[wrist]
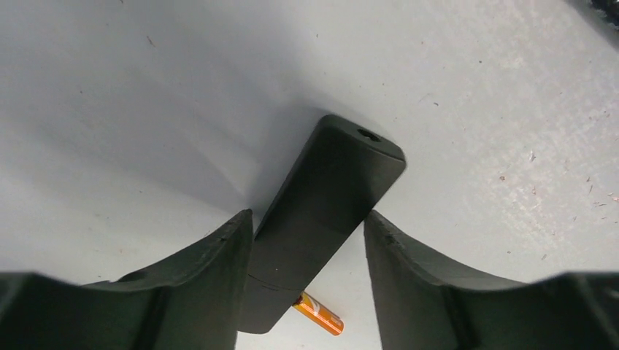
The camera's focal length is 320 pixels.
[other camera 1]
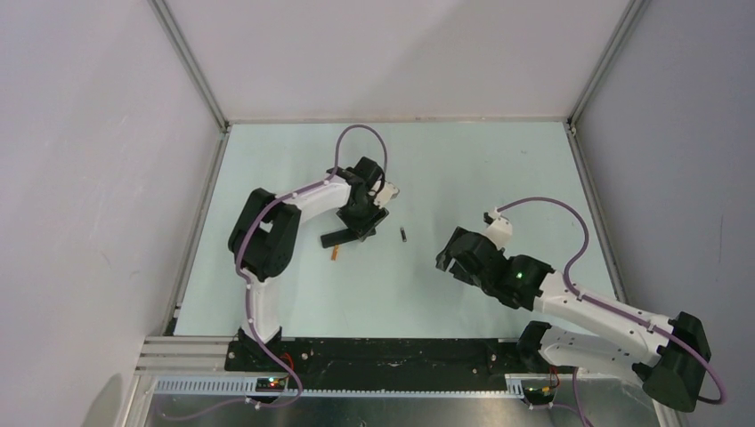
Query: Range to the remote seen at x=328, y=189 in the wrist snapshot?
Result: 5.1 inches
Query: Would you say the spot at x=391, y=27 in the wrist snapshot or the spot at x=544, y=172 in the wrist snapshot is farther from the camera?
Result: The spot at x=544, y=172 in the wrist snapshot
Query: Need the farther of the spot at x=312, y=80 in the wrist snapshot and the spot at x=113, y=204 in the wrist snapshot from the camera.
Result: The spot at x=113, y=204 in the wrist snapshot
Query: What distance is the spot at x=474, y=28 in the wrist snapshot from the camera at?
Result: 3.9 inches
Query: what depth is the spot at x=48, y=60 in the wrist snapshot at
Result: 4.3 inches
